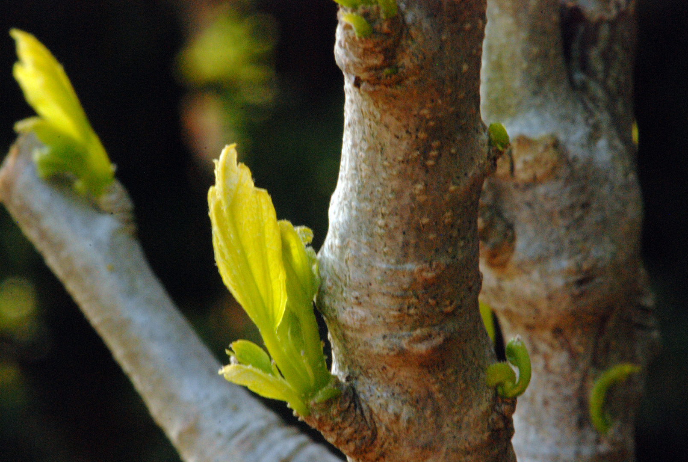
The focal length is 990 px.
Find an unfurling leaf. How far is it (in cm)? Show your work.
Pixel: (267, 287)
Edges: (228, 146), (305, 415)
Apparent size = √((305 − 228)² + (415 − 146)²) = 280 px
True size ≈ 4.8 cm
Depth = focal length × true size ÷ apparent size = 990 × 4.8 ÷ 280 = 17.0 cm
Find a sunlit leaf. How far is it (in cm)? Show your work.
Pixel: (248, 242)
Edges: (224, 149), (270, 330)
Apparent size = √((270 − 224)² + (330 − 149)²) = 187 px
True size ≈ 3.2 cm
Depth = focal length × true size ÷ apparent size = 990 × 3.2 ÷ 187 = 16.9 cm
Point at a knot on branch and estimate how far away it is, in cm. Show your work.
Pixel: (378, 49)
Edges: (335, 43), (425, 56)
Apparent size = √((425 − 335)² + (56 − 43)²) = 91 px
True size ≈ 1.4 cm
Depth = focal length × true size ÷ apparent size = 990 × 1.4 ÷ 91 = 15.2 cm
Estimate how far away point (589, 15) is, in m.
0.239
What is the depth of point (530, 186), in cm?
22.9
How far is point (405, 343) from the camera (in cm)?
17.6
